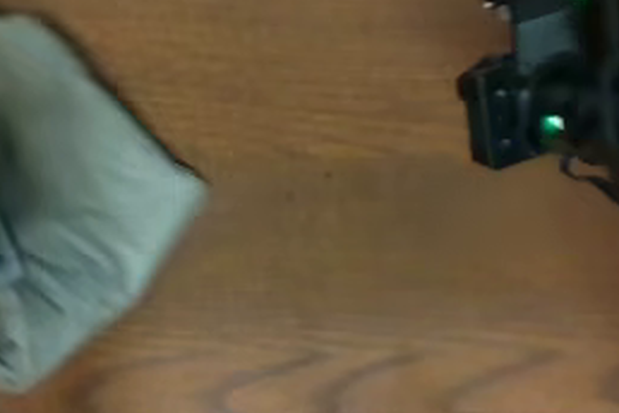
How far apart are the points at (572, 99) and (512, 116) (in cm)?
5.1
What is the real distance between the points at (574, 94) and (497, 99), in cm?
5.4
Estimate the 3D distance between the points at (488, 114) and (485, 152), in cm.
2.5
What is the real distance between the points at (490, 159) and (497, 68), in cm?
5.7
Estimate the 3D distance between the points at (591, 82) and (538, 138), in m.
0.055
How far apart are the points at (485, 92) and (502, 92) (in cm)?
1.3
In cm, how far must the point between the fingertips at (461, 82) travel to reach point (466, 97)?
1.6
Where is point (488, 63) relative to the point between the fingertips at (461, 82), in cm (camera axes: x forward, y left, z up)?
-7.8, -0.3, 0.2
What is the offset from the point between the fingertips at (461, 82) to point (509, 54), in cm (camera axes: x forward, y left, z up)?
-8.4, -1.6, 0.7
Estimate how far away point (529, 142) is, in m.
0.693
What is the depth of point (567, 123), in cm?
63.7
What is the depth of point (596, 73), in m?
0.645
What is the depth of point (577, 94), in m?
0.633
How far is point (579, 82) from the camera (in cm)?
63.7
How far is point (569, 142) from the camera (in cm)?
64.9
